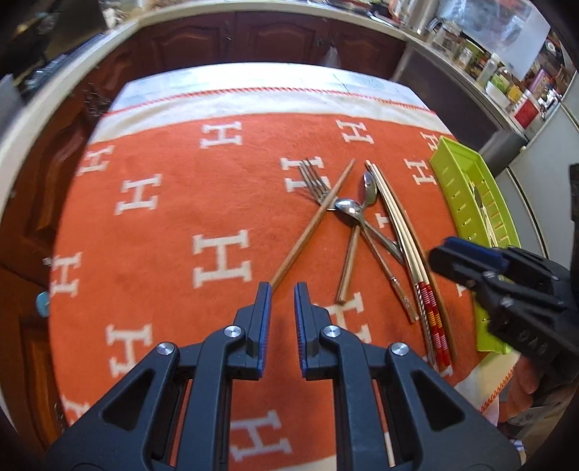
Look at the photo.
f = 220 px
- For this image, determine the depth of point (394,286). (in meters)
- The depth is 0.180 meters.
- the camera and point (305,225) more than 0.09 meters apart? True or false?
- True.
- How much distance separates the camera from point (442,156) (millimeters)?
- Maybe 247 millimeters.
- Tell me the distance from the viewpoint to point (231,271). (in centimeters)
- About 17.1 centimeters.
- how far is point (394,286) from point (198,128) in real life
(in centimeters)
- Straight line: 27.7 centimeters.
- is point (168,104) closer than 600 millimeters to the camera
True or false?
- True.
